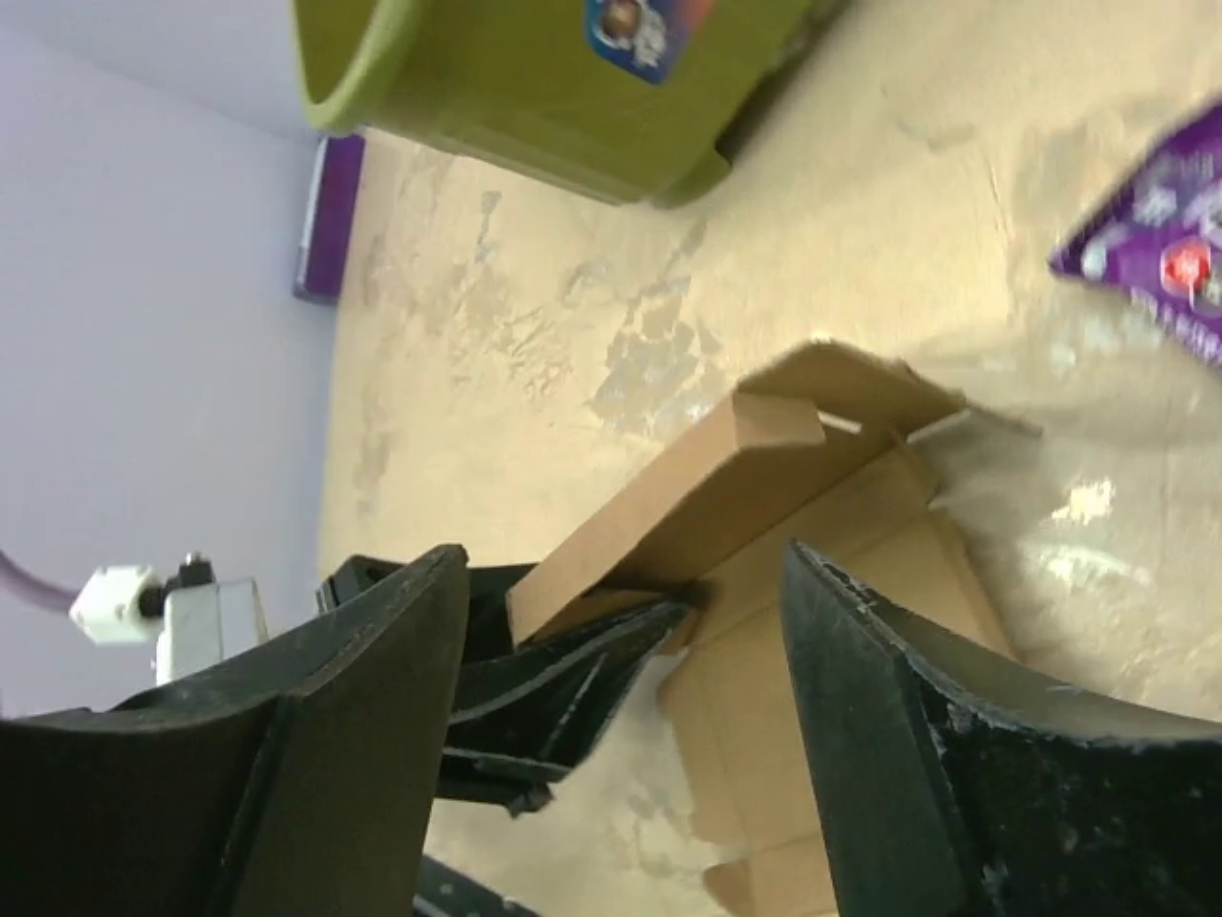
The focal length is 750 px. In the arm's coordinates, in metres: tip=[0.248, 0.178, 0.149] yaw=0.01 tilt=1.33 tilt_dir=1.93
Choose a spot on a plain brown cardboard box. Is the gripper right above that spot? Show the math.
Plain brown cardboard box: at (804, 459)
Going straight down, the gripper lands at: (969, 597)
Offset right in the image ~ -0.019 m
Offset up in the image ~ 0.039 m
Image right, in the arm's axes = (cos(yaw), sin(yaw)) = (cos(0.01), sin(0.01)) = (1.000, 0.010)
Image up, in the arm's axes = (-sin(yaw), cos(yaw)) = (-0.010, 1.000)
Move = offset right * image right + offset up * image up = -0.019 * (1.000, 0.010) + 0.039 * (-0.010, 1.000) = (-0.019, 0.039) m
Target = tip + move = (0.248, 0.178) + (-0.019, 0.039) = (0.229, 0.217) m
Distance to move = sqrt((-0.019)**2 + 0.039**2) = 0.043 m
Lined up (within 0.02 m)? 0.043 >= 0.02, so no
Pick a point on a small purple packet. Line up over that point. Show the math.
Small purple packet: at (1152, 243)
Going straight down, the gripper lands at: (969, 597)
Offset right in the image ~ 0.066 m
Offset up in the image ~ 0.081 m
Image right, in the arm's axes = (cos(yaw), sin(yaw)) = (cos(0.01), sin(0.01)) = (1.000, 0.010)
Image up, in the arm's axes = (-sin(yaw), cos(yaw)) = (-0.010, 1.000)
Move = offset right * image right + offset up * image up = 0.066 * (1.000, 0.010) + 0.081 * (-0.010, 1.000) = (0.065, 0.082) m
Target = tip + move = (0.248, 0.178) + (0.065, 0.082) = (0.313, 0.260) m
Distance to move = sqrt(0.065**2 + 0.082**2) = 0.105 m
Already lined up (within 0.02 m)? 0.105 >= 0.02, so no
